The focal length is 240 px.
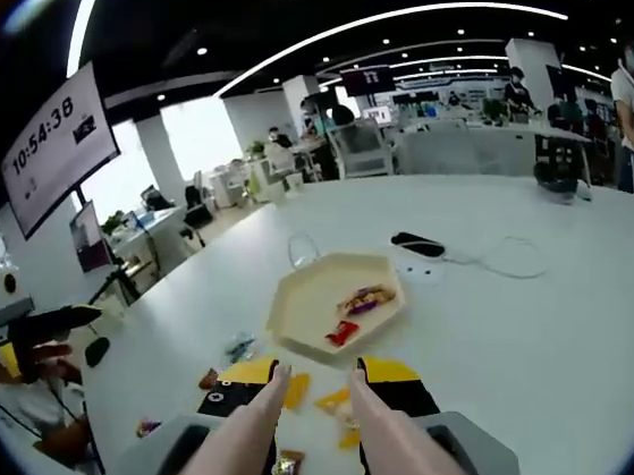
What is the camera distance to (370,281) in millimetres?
384

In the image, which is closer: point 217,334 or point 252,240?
point 217,334

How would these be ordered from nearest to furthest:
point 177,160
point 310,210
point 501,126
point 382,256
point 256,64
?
point 382,256
point 310,210
point 501,126
point 256,64
point 177,160

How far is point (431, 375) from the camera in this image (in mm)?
214

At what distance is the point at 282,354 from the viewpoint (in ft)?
0.997

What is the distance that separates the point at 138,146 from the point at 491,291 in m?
5.337

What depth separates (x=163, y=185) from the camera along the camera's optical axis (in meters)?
4.099

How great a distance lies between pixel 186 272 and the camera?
64.1 cm

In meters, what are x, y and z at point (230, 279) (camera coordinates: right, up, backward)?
(-0.203, -0.098, -0.534)

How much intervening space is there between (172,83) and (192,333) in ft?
15.075

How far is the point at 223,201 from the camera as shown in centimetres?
459.8

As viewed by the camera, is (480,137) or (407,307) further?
(480,137)

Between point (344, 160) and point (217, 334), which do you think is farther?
point (344, 160)

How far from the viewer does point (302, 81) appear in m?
5.186

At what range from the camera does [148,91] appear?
9.030 ft

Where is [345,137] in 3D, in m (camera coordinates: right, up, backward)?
(0.242, 0.862, -1.936)

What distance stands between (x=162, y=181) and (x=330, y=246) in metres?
4.877

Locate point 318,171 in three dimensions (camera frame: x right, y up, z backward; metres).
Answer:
(0.018, 1.115, -3.964)

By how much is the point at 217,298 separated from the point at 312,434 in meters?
0.361

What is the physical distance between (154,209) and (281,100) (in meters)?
4.604

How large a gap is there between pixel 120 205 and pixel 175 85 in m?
2.445

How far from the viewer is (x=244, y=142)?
17.645 ft

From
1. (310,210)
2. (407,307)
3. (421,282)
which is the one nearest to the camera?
(407,307)
